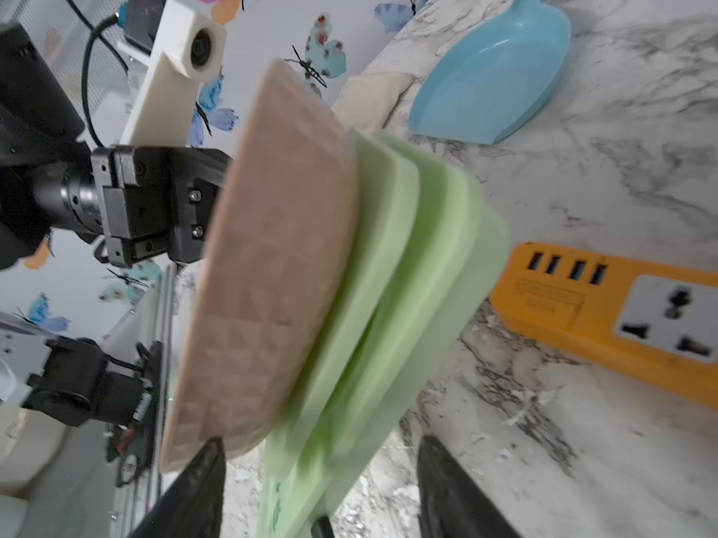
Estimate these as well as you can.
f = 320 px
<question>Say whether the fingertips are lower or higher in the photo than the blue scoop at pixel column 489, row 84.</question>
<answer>lower</answer>
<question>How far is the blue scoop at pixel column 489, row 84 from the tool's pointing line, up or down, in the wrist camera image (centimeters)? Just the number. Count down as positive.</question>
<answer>-10.6</answer>
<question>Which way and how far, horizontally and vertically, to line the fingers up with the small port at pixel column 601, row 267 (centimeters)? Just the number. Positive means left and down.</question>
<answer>[-15.8, -1.3]</answer>
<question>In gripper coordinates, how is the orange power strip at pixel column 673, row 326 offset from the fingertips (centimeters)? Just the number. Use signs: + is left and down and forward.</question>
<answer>[-16.5, -0.3, +6.0]</answer>
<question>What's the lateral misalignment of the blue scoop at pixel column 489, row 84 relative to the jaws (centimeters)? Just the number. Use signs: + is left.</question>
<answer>-18.0</answer>
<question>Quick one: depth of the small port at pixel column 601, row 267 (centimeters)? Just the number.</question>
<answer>17.7</answer>
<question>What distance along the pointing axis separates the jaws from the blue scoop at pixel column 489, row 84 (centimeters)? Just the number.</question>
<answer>31.7</answer>
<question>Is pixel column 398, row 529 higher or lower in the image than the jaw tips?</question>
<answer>lower</answer>
